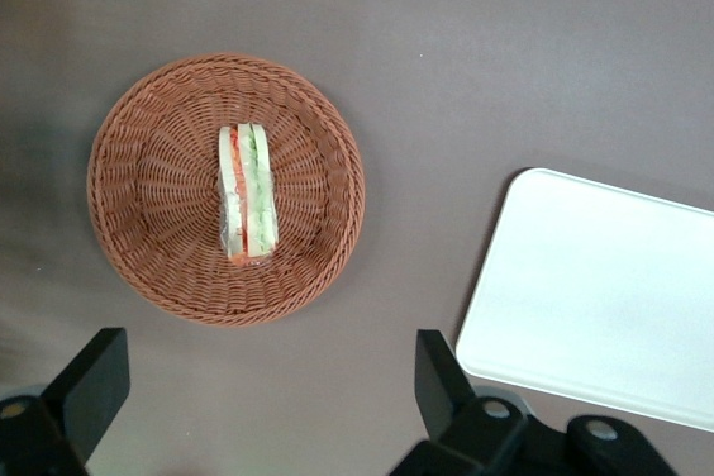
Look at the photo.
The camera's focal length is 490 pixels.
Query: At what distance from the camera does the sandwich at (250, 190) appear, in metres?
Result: 0.486 m
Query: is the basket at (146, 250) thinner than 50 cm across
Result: Yes
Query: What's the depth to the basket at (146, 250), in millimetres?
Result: 561 mm
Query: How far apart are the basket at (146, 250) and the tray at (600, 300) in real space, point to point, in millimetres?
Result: 542 mm
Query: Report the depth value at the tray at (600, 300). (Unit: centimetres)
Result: 58.8 cm
